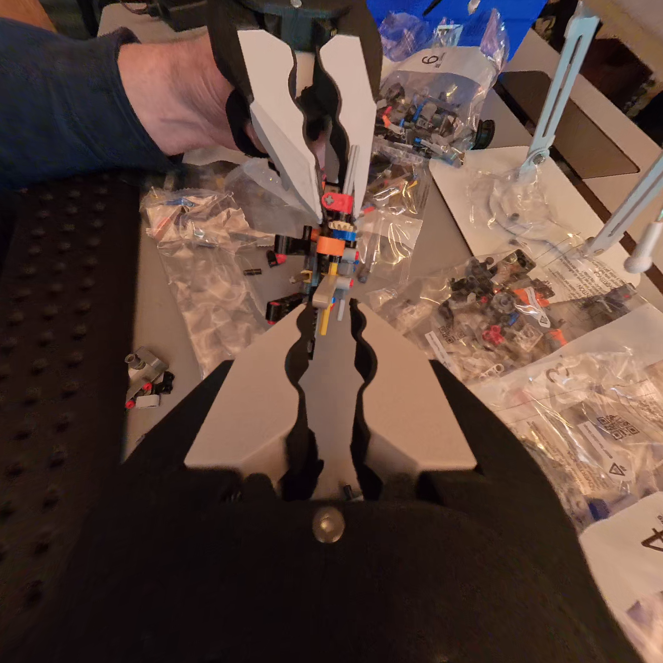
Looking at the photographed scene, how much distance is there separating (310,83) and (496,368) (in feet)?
0.791

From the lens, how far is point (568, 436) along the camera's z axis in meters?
0.199

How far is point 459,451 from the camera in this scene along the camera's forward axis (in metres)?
0.066

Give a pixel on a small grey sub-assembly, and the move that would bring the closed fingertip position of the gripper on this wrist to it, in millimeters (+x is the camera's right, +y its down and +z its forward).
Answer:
(146,376), offset (-143, 50, 62)

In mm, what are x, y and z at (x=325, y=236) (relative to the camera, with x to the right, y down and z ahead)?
(-3, -50, 145)

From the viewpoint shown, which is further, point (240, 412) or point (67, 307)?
point (67, 307)

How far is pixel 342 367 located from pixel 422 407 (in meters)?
0.155

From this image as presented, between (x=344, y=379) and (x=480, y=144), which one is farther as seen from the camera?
(x=480, y=144)

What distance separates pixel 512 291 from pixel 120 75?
14.28 inches

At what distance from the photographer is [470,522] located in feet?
0.164

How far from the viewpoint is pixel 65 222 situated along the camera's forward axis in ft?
0.818

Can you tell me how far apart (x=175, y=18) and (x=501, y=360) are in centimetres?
67.3

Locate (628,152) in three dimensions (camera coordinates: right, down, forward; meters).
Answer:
(0.407, -0.245, 0.381)

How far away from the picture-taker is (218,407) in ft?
0.250

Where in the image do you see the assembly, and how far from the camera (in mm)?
[330, 246], 140 mm

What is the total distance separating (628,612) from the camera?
0.526ft

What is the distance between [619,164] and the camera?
14.51 inches

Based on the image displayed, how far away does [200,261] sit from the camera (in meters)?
0.238

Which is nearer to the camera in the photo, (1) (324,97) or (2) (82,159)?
(1) (324,97)
